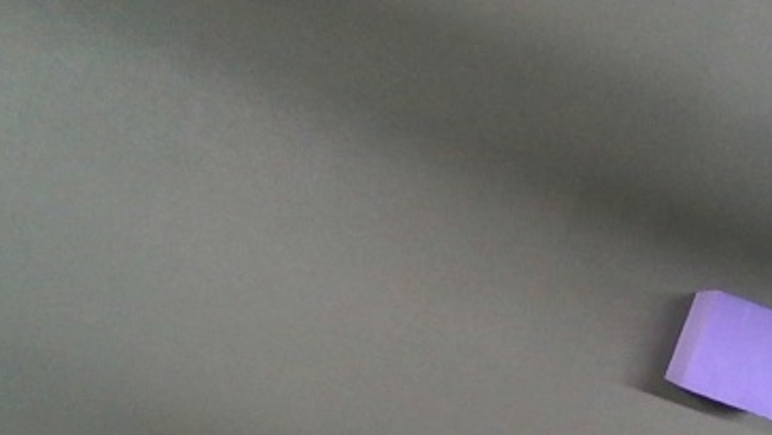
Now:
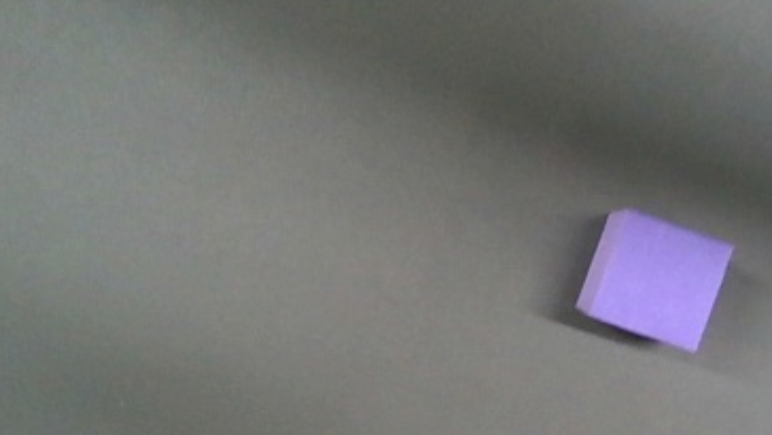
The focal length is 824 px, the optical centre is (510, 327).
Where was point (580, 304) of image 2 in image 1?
[669, 376]
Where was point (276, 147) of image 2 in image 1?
[394, 230]
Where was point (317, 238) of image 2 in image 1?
[428, 312]
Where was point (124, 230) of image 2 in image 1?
[257, 302]
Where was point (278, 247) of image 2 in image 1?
[393, 319]
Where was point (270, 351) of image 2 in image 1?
[382, 414]
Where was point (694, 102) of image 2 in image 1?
out of view
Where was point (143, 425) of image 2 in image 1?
out of view
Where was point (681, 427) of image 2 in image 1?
out of view
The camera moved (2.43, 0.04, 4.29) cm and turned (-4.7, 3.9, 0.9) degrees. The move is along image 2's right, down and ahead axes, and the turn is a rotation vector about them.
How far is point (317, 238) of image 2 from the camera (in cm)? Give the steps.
In image 1: (428, 312)
Lens distortion: small
Corrected for the turn = (428, 312) rotated by (4.7, -3.9, -0.9) degrees = (370, 245)
Shift in x = 370 - 317 = 53 px
Pixels from centre = 370 - 510 = -140 px
Depth = (focal length · move right - pixels from centre · move ahead) / shift = (824 · 2.43 - (-140) · 4.29) / 53 = (2002.32 - (-600.6)) / 53 = 2602.92 / 53 = 49.1 cm
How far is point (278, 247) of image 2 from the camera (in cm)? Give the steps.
In image 1: (393, 319)
Lens distortion: small
Corrected for the turn = (393, 319) rotated by (4.7, -3.9, -0.9) degrees = (334, 253)
Shift in x = 334 - 278 = 56 px
Pixels from centre = 334 - 510 = -176 px
Depth = (focal length · move right - pixels from centre · move ahead) / shift = (824 · 2.43 - (-176) · 4.29) / 56 = (2002.32 - (-755.04)) / 56 = 2757.36 / 56 = 49.2 cm
